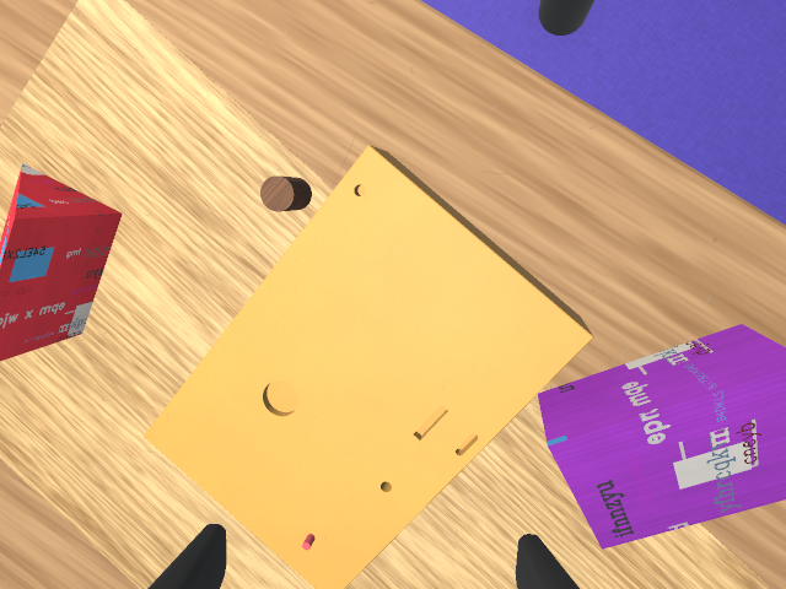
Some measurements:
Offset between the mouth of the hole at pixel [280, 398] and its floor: 0.6 centimeters
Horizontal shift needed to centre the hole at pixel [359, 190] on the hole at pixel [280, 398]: 11.8 centimeters
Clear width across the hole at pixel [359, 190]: 0.6 centimeters
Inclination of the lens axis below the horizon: 76 degrees
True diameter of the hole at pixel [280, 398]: 2.0 centimeters
